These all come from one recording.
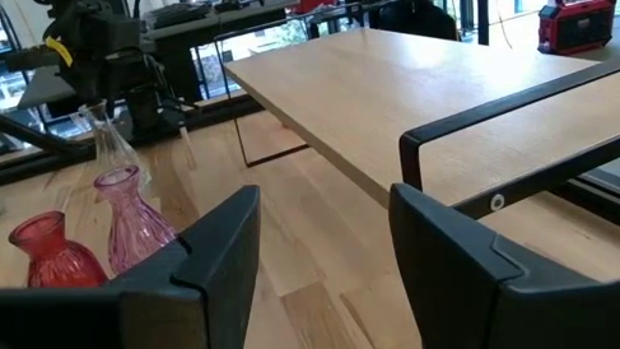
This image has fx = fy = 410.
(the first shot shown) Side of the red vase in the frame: left.
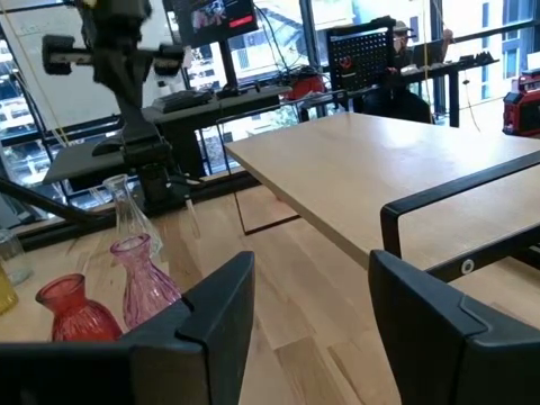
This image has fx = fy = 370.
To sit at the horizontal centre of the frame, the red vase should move right.
